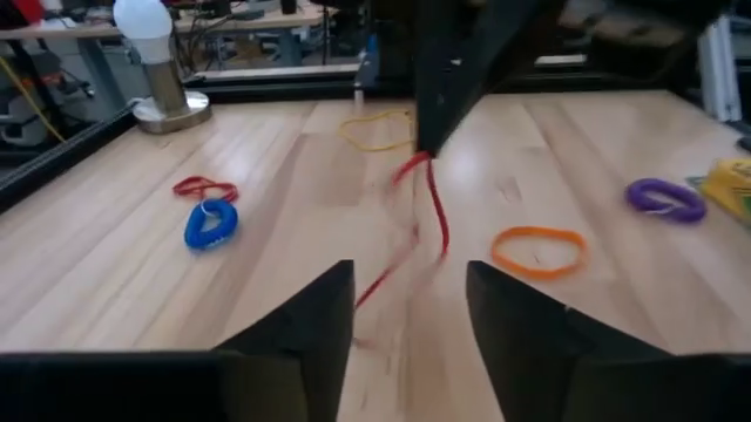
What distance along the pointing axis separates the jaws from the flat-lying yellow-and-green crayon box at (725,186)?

18.3 cm

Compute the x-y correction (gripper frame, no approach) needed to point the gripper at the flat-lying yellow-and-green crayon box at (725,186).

right: 25.6 cm / down: 2.3 cm

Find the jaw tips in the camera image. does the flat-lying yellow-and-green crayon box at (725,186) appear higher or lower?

higher

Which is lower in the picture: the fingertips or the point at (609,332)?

the point at (609,332)

